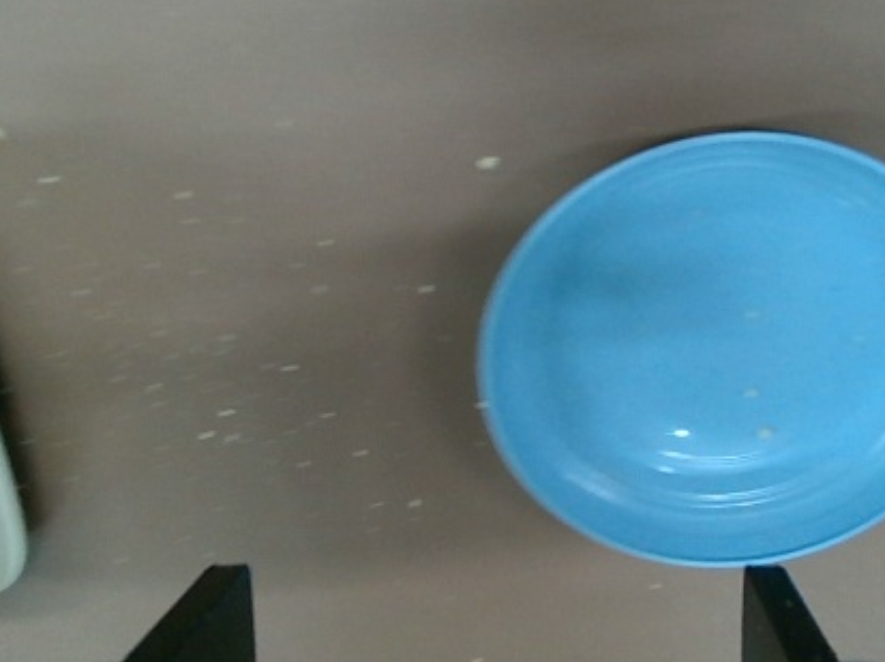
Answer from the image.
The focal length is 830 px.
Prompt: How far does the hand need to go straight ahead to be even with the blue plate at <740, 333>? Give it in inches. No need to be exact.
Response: 7

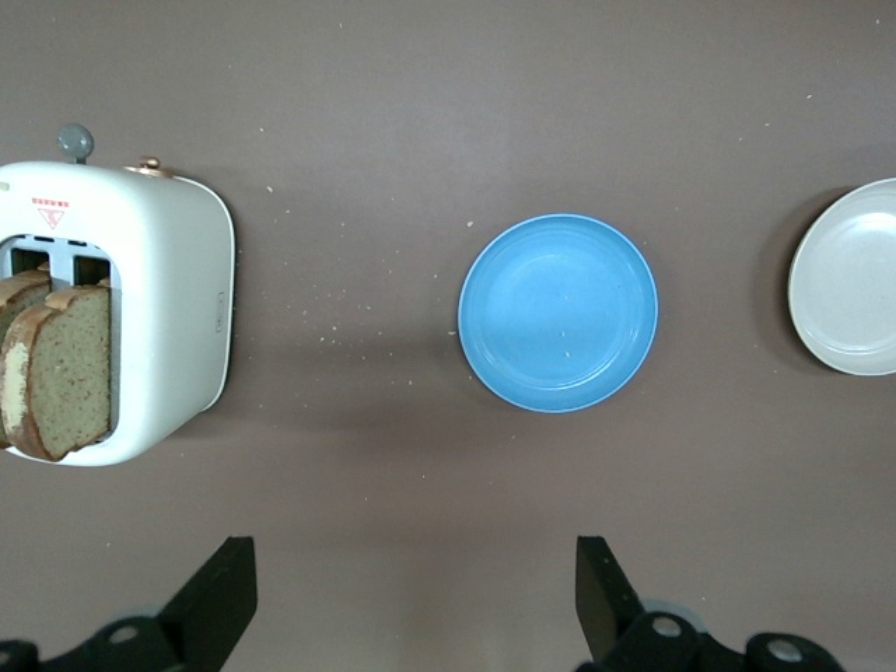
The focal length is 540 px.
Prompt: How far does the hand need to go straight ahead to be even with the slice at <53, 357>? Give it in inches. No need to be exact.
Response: 7

